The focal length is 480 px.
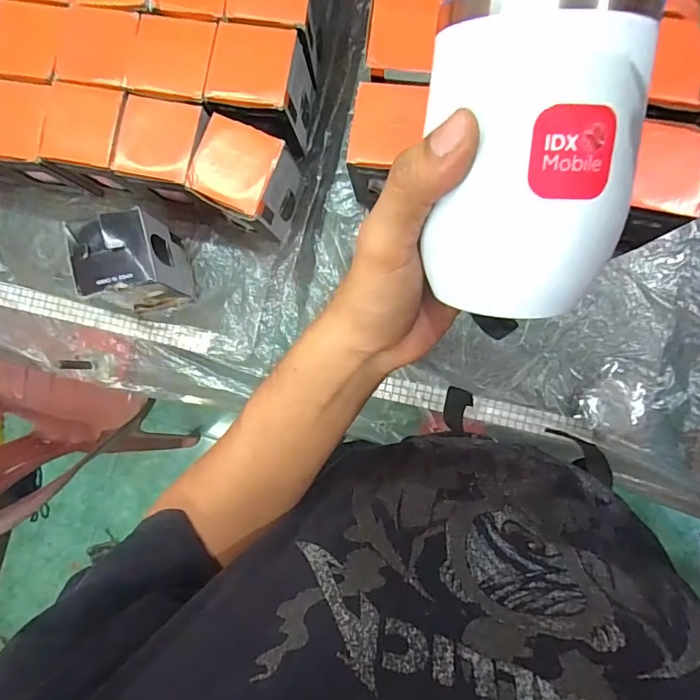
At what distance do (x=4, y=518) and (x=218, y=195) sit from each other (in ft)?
2.21

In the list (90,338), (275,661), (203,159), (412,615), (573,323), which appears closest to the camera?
(275,661)

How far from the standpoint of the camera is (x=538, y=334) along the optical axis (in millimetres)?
608

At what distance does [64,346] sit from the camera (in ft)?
2.19

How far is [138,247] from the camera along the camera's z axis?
52.5cm

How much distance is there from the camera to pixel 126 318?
65.4cm

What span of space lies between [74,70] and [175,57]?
120 mm

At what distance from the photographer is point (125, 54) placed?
21.21 inches

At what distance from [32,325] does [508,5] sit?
713 millimetres

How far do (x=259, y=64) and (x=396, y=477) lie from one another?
46.5 centimetres

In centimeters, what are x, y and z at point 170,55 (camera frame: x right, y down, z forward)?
(-20.1, -32.9, 53.6)

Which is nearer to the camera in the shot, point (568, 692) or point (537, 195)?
point (537, 195)

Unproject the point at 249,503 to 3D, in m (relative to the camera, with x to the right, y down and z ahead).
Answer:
(-0.063, 0.097, 0.303)

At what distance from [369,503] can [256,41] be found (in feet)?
1.66

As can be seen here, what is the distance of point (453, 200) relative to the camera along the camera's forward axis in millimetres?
180

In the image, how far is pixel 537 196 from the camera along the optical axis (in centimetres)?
16.6

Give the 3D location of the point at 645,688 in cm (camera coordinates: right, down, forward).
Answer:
(12.2, 13.9, 19.7)

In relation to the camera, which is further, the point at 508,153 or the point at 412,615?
the point at 412,615

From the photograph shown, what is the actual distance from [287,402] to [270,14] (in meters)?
0.48

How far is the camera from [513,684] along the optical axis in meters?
0.19

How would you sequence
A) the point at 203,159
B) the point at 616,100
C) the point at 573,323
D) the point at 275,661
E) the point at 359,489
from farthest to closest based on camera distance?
the point at 573,323, the point at 203,159, the point at 359,489, the point at 275,661, the point at 616,100

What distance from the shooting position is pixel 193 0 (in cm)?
53.6

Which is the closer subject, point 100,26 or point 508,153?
point 508,153
